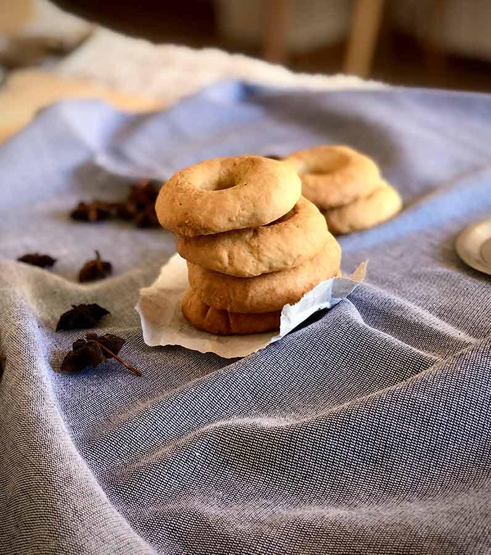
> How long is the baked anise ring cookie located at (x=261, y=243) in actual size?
0.066 meters.
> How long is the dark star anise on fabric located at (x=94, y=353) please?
0.027 meters.
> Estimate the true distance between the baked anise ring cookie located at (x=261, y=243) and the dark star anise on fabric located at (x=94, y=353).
0.094 meters.
